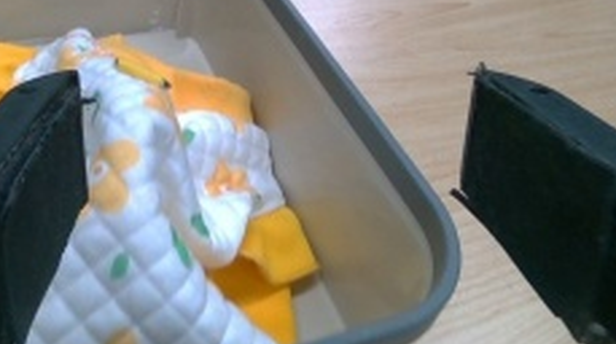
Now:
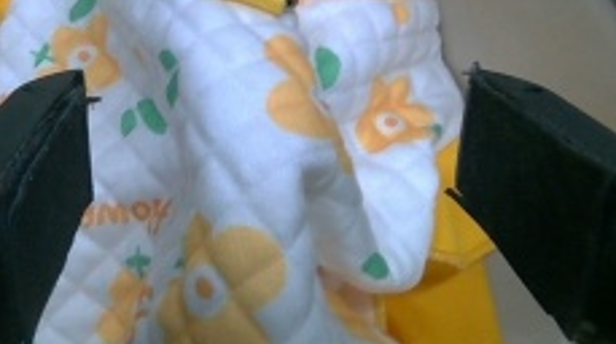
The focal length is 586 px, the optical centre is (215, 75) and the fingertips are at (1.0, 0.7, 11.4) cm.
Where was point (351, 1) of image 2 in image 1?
[208, 112]
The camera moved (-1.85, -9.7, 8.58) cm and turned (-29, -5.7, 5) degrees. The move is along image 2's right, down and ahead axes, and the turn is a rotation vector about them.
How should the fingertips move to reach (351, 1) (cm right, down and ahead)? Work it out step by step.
Same point in image 1: (208, 112)
Lens distortion: small
Without the rotation = (208, 112) rotated by (29, 5.7, -5) degrees = (259, -206)
Disparity in y = -206 - 1 = -207 px
Pixels from centre = -206 - 75 = -281 px
Depth = (focal length × move down - pixels from centre × move ahead) / disparity = (586 × (-9.7) - (-281) × 8.58) / (-207) = (-5684.2 - (-2410.98)) / (-207) = -3273.22 / (-207) = 15.8 cm
Right of the camera = (x - centre x) × depth / focal length = (351 - 215) × 15.8 / 586 = 3.7 cm
Down from the camera = (y - centre y) × depth / focal length = (1 - 75) × 15.8 / 586 = -2.0 cm
Offset = (right, down, depth) - fingertips = (3.7, -2.0, 15.8) - (1.0, 0.7, 11.4) = (2.7, -2.7, 4.4) cm
Would the fingertips close on that exact spot? no
